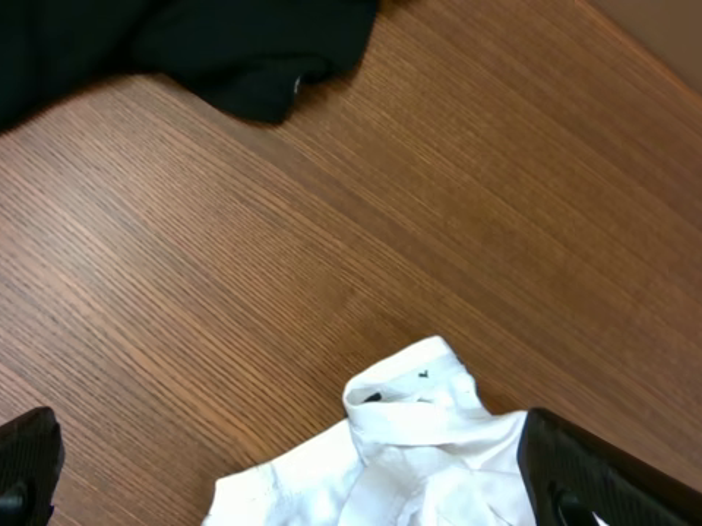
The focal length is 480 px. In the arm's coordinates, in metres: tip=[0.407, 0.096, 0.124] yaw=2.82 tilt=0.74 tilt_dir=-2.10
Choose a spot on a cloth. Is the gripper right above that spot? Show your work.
Cloth: at (413, 465)
Going straight down, the gripper lands at: (236, 409)
Offset right in the picture: about 0.078 m
Offset up in the picture: about -0.022 m
Picture right, in the arm's axes = (cos(yaw), sin(yaw)) = (cos(2.82), sin(2.82)) = (-0.949, 0.316)
Picture up, in the arm's axes = (-sin(yaw), cos(yaw)) = (-0.316, -0.949)
Move = offset right * picture right + offset up * picture up = 0.078 * (-0.949, 0.316) + (-0.022) * (-0.316, -0.949) = (-0.067, 0.046) m
Target = tip + move = (0.407, 0.096) + (-0.067, 0.046) = (0.340, 0.142) m
Distance to move = sqrt((-0.067)^2 + 0.046^2) = 0.081 m
Lined up (within 0.02 m)? 0.081 >= 0.02, so no
